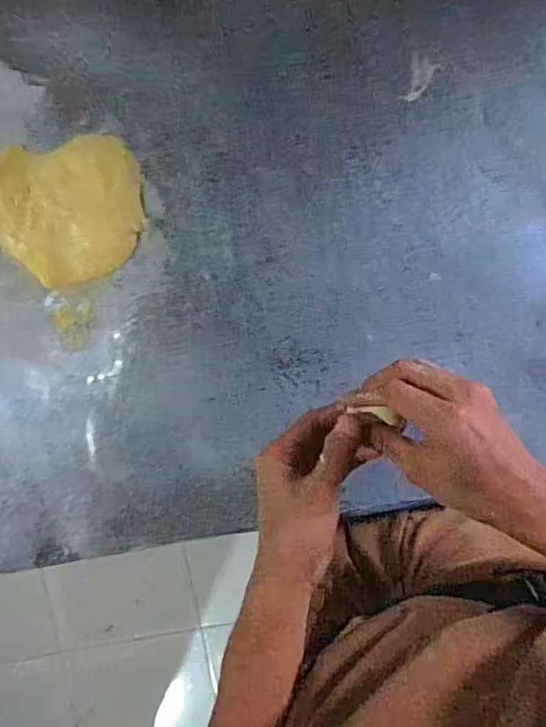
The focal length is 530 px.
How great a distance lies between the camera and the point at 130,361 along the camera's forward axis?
481mm

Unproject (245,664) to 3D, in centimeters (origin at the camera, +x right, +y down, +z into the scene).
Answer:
(-1.8, 19.7, 35.5)

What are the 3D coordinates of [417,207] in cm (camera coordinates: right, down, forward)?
(12.6, -13.7, 45.0)

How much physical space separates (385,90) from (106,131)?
250 mm

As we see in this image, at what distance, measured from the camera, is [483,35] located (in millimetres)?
447

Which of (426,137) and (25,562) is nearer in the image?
(426,137)

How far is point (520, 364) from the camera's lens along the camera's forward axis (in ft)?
1.49

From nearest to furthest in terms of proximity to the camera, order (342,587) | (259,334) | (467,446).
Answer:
(467,446), (342,587), (259,334)

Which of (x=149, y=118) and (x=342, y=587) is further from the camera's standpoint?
(x=149, y=118)

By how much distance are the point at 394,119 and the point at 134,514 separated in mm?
421

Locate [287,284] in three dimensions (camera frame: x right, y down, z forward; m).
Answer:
(0.013, -0.070, 0.463)

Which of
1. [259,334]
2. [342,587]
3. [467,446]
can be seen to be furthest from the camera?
[259,334]

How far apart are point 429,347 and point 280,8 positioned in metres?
0.34

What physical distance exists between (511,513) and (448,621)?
93 mm

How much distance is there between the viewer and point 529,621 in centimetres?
33.6

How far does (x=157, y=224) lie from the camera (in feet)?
1.54

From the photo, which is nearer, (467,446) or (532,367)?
(467,446)

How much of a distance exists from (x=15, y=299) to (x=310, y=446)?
0.31 m

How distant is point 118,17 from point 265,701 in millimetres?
563

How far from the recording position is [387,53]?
451 millimetres

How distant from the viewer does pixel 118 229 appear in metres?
0.47

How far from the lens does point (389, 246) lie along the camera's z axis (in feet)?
1.49

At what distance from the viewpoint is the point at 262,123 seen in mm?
460
